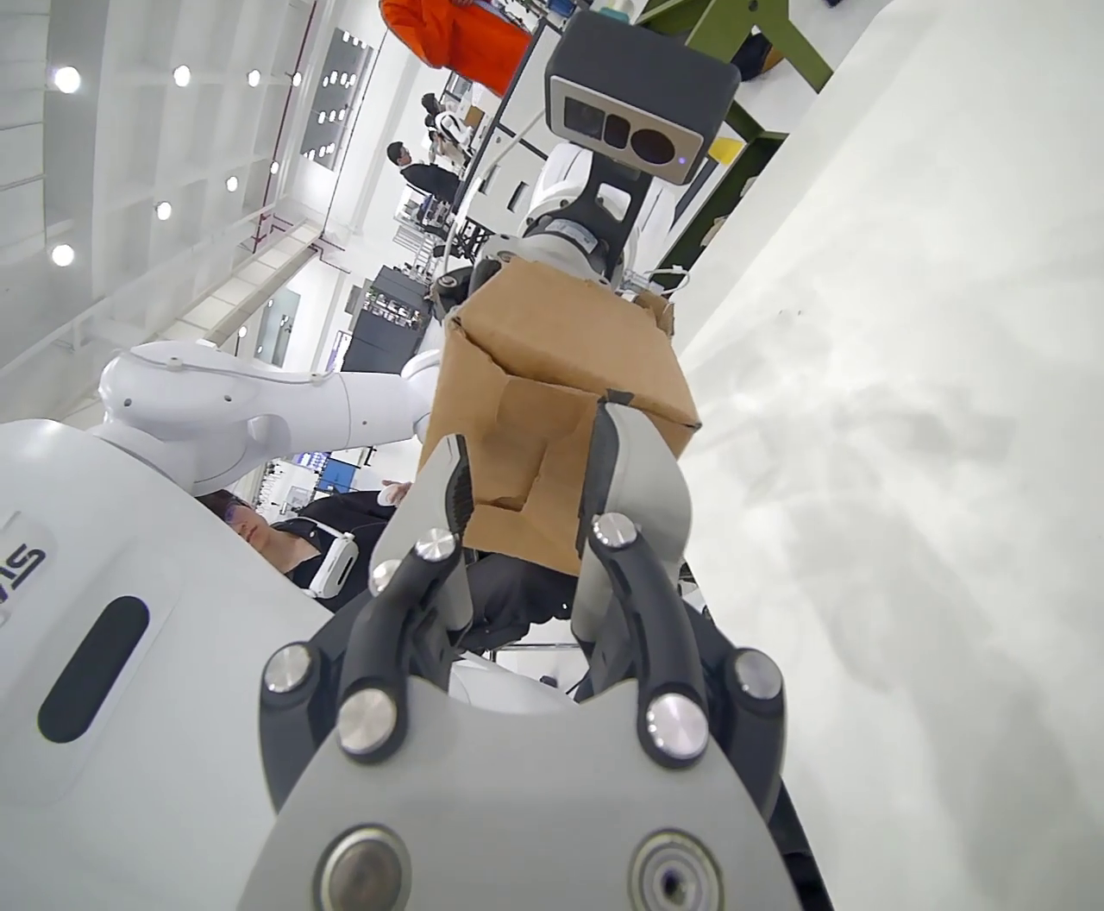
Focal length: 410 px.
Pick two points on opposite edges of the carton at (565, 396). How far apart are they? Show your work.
Actual size ≈ 12.2 cm
Edges: (524, 558), (595, 283)
Size in pixels = sqrt((595 - 524)^2 + (558 - 283)^2) = 284 px
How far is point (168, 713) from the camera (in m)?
0.205
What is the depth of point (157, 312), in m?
4.794
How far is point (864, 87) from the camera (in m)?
0.401
